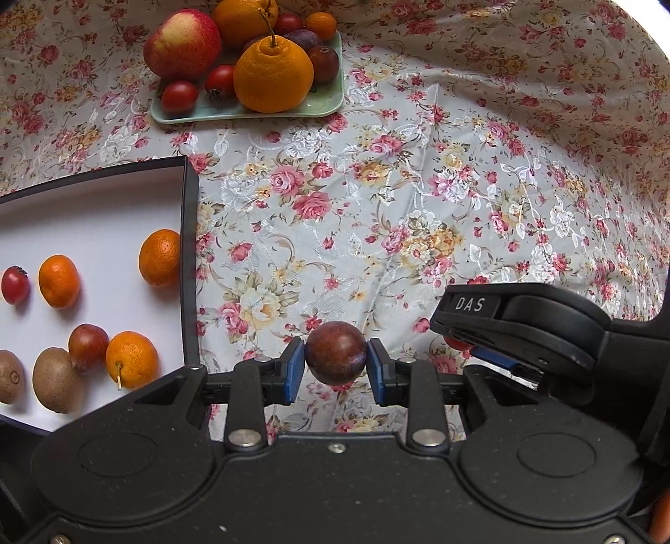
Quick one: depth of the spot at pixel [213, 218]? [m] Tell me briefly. Seen from the camera, the spot at pixel [213, 218] lies at a depth of 0.225 m.
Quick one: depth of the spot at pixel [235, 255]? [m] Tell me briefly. Seen from the camera, the spot at pixel [235, 255] lies at a depth of 0.223 m.
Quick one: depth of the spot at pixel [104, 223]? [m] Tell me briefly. Seen from the camera, the spot at pixel [104, 223] lies at a depth of 0.203 m.
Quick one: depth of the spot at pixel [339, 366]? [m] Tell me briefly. Seen from the camera, the spot at pixel [339, 366] lies at a depth of 0.133 m.
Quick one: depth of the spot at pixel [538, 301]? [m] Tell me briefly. Seen from the camera, the spot at pixel [538, 301] lies at a depth of 0.080 m.
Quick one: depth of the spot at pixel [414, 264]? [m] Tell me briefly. Seen from the camera, the spot at pixel [414, 264] lies at a depth of 0.243 m.
